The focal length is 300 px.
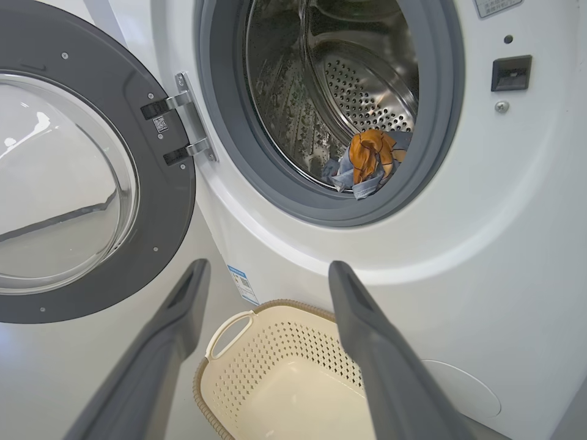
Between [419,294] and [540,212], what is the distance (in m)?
0.153

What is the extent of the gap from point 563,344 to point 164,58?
55.4cm

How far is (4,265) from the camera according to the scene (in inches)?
14.74

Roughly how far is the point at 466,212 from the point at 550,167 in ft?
0.250

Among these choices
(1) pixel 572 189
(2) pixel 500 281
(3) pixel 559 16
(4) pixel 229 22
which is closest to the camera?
(3) pixel 559 16

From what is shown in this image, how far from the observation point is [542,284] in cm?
25.6

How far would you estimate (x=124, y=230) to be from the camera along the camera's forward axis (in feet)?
1.460

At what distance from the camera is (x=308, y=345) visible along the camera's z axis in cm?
54.3

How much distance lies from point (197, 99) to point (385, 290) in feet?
1.206

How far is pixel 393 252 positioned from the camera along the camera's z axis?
1.185ft

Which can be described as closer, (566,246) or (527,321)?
(566,246)

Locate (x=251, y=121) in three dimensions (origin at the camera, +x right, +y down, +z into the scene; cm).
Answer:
(-6.5, -15.3, 46.1)

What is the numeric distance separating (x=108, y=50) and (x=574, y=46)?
17.82 inches

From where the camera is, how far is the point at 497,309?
29.6 centimetres

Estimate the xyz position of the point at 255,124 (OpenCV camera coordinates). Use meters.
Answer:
(-0.059, -0.149, 0.466)

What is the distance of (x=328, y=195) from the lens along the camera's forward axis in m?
0.431

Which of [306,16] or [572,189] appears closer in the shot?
[572,189]

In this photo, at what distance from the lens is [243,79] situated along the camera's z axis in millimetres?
435

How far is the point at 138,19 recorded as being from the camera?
1.250 feet

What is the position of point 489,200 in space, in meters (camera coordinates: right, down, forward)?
(0.158, -0.016, 0.260)

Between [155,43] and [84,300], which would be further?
[84,300]

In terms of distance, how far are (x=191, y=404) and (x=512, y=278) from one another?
1.772 feet

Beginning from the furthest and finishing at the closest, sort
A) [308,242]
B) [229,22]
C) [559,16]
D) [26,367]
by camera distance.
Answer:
[26,367] > [308,242] > [229,22] > [559,16]
